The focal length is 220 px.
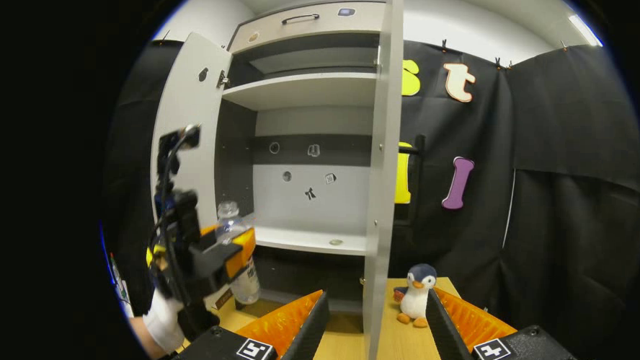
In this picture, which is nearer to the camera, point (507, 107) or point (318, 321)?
point (318, 321)

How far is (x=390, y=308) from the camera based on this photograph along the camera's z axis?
21.81 inches

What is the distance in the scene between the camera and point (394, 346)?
375 millimetres

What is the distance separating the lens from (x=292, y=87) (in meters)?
0.463

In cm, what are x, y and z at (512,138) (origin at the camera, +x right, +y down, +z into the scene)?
(91.3, -30.9, 74.0)

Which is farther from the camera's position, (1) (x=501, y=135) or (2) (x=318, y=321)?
(1) (x=501, y=135)

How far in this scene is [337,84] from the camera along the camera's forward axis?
17.21 inches

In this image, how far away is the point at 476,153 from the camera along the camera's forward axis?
0.817m

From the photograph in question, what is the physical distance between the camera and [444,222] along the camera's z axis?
2.882ft

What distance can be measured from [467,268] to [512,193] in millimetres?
517

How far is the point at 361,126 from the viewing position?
23.92 inches

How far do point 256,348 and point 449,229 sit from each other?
1048mm

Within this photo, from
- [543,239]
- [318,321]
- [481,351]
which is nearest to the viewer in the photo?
[481,351]

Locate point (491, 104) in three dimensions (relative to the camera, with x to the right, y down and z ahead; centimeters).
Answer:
(79.6, -49.6, 76.4)

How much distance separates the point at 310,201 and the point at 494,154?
0.885 metres

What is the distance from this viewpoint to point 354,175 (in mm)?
631

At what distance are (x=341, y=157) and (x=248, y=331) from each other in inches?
23.01

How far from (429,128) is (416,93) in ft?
0.686

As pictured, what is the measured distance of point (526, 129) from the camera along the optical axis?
639mm

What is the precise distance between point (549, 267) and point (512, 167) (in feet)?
1.951

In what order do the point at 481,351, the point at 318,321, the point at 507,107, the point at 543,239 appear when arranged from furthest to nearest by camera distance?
the point at 507,107
the point at 543,239
the point at 318,321
the point at 481,351

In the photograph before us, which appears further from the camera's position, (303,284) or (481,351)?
(303,284)

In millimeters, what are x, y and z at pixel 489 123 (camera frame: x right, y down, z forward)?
(776, -374, 786)
